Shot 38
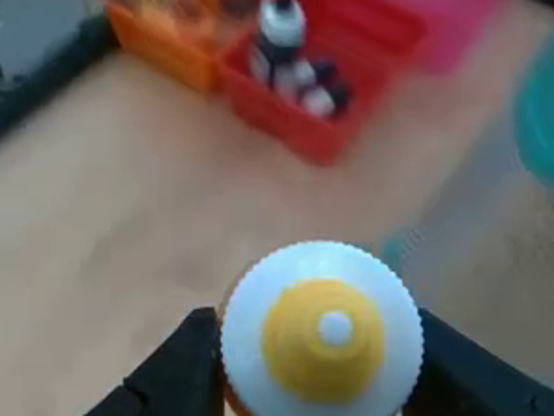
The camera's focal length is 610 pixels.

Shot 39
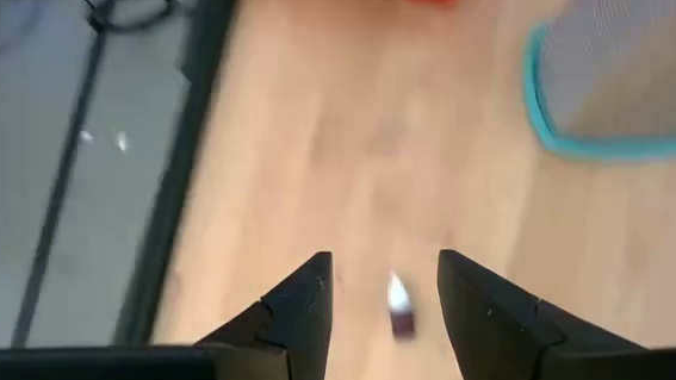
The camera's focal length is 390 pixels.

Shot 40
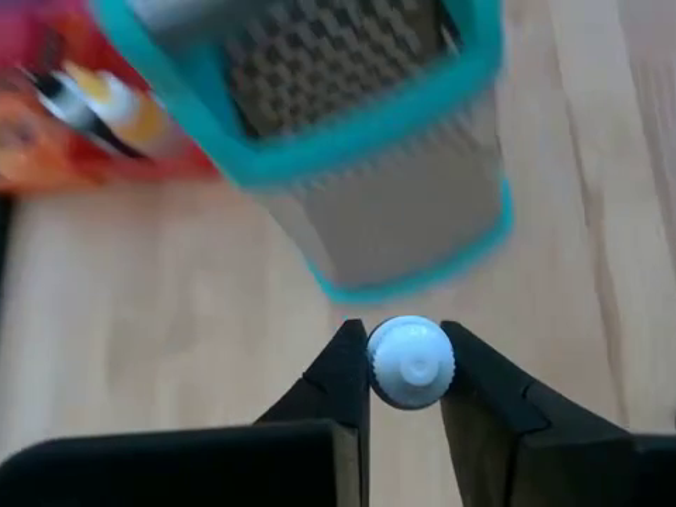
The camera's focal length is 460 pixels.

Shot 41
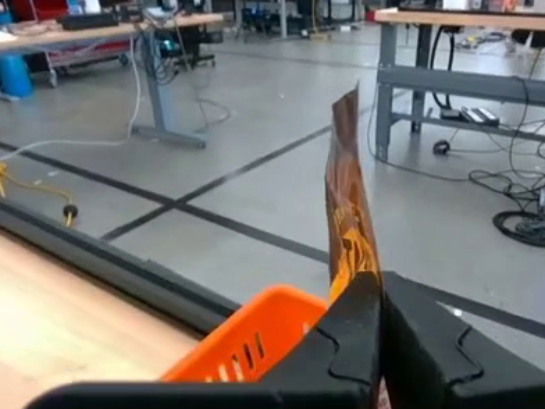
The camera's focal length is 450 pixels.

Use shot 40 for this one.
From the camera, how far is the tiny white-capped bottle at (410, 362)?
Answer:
3.2 in
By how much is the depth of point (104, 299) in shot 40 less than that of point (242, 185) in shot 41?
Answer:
79.8 in
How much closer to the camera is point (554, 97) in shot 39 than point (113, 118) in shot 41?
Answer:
130.1 in
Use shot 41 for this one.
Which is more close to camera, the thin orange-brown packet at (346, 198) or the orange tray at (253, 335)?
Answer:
The thin orange-brown packet
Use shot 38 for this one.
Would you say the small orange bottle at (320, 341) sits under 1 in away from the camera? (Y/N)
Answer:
N
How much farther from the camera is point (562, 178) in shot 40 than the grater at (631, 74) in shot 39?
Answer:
4.6 in
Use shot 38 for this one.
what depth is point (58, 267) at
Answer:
15.3 in
